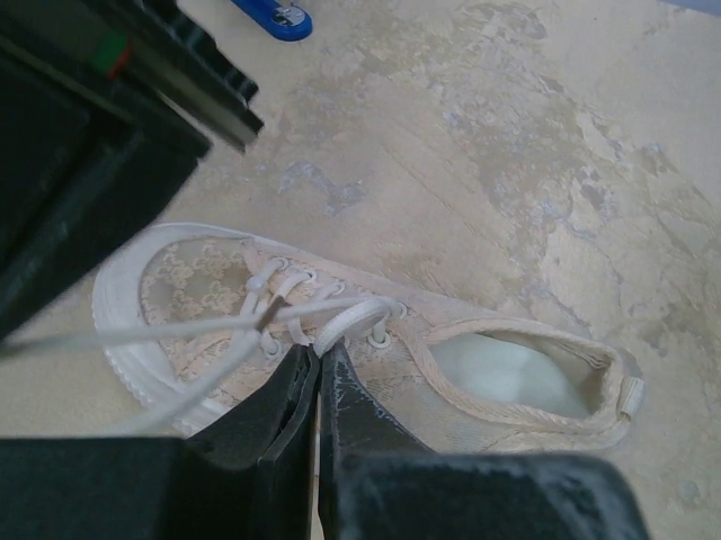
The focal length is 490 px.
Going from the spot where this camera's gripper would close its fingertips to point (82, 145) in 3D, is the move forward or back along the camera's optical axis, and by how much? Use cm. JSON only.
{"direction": "back", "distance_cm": 6.3}

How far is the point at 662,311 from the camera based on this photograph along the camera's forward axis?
0.936 feet

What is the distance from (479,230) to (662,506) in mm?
172

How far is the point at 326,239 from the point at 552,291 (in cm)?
13.8

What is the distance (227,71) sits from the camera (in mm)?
111

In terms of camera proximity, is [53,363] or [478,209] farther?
[478,209]

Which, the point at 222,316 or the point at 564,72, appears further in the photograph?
the point at 564,72

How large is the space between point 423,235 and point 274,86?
17.1cm

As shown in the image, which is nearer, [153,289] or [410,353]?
[410,353]

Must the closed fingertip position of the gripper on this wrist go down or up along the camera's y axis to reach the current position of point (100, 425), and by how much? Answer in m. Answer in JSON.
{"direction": "down", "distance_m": 0.049}

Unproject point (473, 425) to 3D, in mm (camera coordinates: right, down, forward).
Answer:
(41, 57, 177)

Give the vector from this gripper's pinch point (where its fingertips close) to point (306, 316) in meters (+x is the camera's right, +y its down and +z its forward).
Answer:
(-0.010, -0.007, 0.053)

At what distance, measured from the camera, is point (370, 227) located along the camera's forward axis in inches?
11.92

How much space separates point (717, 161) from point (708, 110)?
5.6cm

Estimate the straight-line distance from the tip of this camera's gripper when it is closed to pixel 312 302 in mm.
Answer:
60

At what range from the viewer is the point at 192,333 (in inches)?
7.99

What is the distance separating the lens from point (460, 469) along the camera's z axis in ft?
0.107

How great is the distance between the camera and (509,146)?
0.349m

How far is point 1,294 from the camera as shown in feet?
0.279

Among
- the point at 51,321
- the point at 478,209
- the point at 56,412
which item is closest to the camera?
the point at 56,412

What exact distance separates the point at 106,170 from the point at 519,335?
0.538 feet

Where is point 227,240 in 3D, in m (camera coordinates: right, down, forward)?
(-0.065, -0.014, 0.232)

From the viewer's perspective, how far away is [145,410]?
231mm

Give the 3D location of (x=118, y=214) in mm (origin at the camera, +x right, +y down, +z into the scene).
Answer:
(-47, -11, 92)

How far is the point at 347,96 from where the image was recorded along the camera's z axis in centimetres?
36.6

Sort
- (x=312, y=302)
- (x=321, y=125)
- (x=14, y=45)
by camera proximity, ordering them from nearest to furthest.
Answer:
(x=14, y=45)
(x=312, y=302)
(x=321, y=125)

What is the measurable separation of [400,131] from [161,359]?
23.2 centimetres
